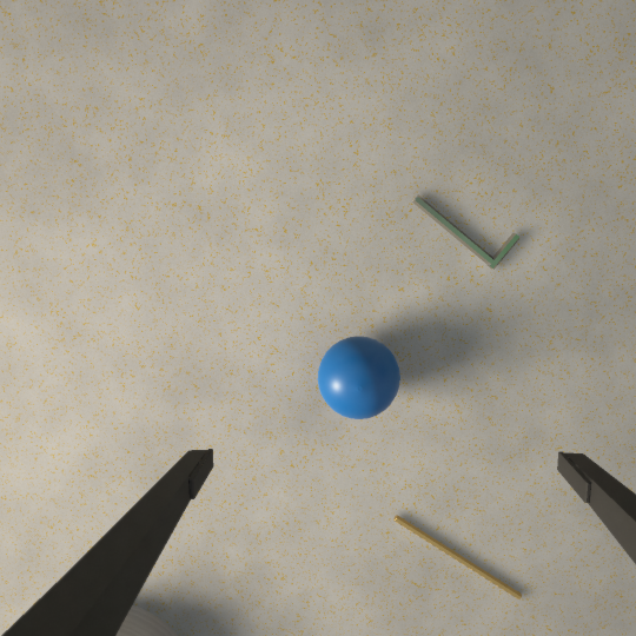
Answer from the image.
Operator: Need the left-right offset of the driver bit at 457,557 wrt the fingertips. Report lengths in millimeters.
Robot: The arm's lateral step to align the jaws with the driver bit at 457,557 is 47 mm to the right.
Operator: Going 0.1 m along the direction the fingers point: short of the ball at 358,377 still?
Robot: Nope
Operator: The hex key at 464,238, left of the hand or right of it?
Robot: The lateral correction needed for the hex key at 464,238 is to the right.
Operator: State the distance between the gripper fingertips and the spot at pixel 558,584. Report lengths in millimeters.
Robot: Measured from the fingertips, the spot at pixel 558,584 is 196 mm away.
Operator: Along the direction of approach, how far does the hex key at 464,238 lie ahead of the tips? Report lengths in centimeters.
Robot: The axial distance from the jaws to the hex key at 464,238 is 11 cm.
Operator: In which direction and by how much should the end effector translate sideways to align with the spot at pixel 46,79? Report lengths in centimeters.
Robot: The off-center distance of the spot at pixel 46,79 from the gripper centerline is 16 cm to the left.
